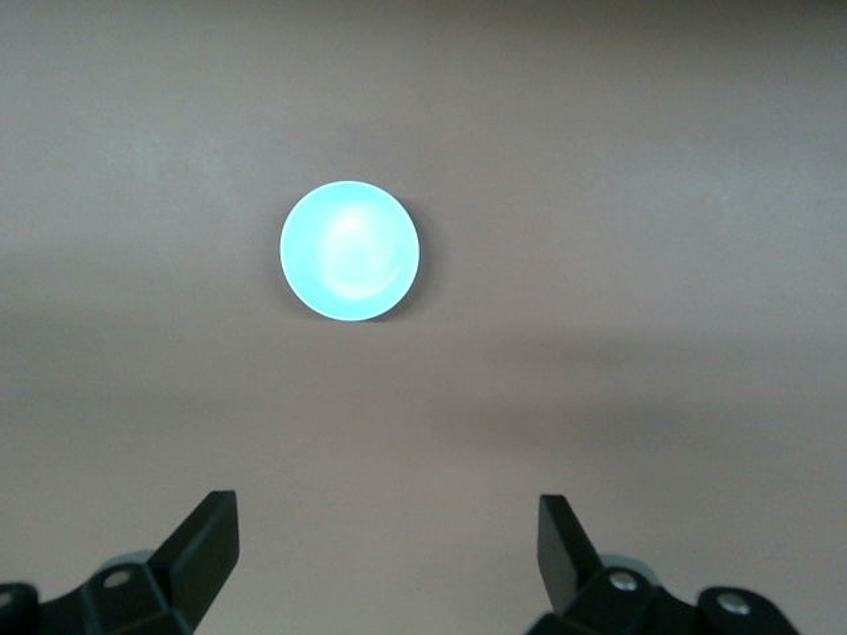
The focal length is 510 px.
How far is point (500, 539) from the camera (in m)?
0.53
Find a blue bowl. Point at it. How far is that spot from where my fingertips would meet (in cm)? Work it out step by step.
Where the fingertips would meet: pixel (393, 506), depth ~ 16.4 cm
Blue bowl: pixel (350, 249), depth ~ 47.3 cm
Forward = object depth - fingertip depth = 47.3 - 16.4 = 30.9 cm
Right of the fingertips ~ -6.0 cm
Down from the fingertips ~ -12.4 cm
Distance = sqrt(forward**2 + right**2 + down**2) = sqrt(30.9**2 + (-6.0)**2 + (-12.4)**2) = 33.8 cm
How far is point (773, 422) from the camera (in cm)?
50.9
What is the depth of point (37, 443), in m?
0.51
